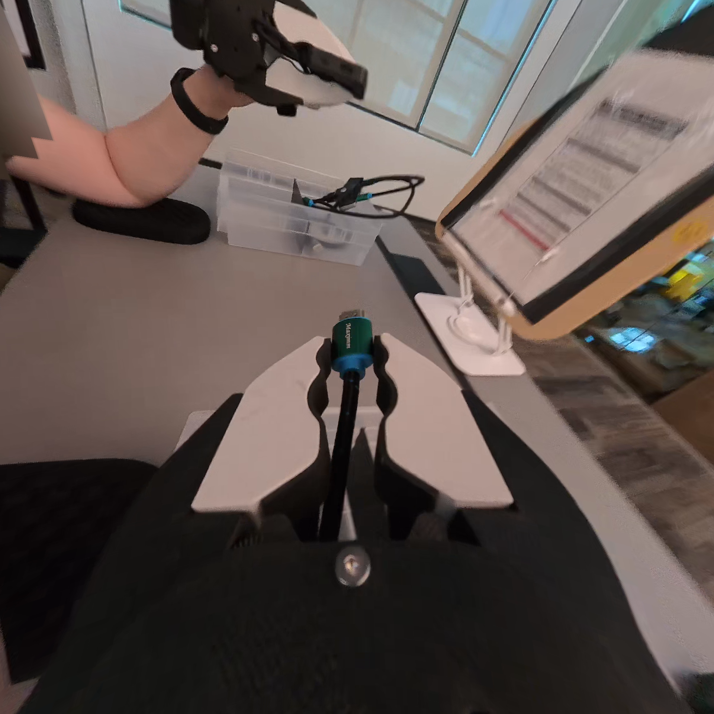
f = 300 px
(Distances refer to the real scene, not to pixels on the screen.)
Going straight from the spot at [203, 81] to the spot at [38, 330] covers 34.0 cm.
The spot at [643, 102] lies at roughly 35.6 cm from the camera.
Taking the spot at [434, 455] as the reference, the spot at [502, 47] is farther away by 248.0 cm.
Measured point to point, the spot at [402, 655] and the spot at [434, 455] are 3.9 cm apart.
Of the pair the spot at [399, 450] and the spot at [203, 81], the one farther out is the spot at [203, 81].
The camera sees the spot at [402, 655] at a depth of 4.1 cm.
